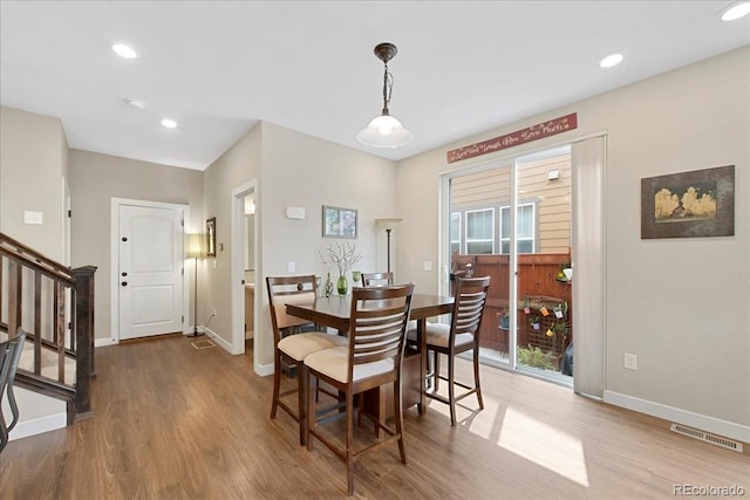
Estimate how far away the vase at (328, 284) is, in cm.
397.3
